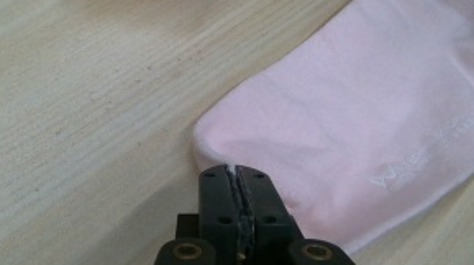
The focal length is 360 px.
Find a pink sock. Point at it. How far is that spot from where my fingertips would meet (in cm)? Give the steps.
Where the fingertips would meet: at (230, 202), depth ≈ 11.4 cm
Pink sock: at (379, 113), depth ≈ 13.9 cm
Forward = object depth − fingertip depth = 13.9 − 11.4 = 2.5 cm
Right of the fingertips ≈ 6.1 cm
Down from the fingertips ≈ -3.3 cm
Straight-line distance = √(forward² + right² + down²) = √(2.5² + 6.1² + (-3.3)²) = 7.4 cm
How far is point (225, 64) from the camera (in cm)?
13.4
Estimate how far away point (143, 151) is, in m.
0.118
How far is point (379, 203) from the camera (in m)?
0.129
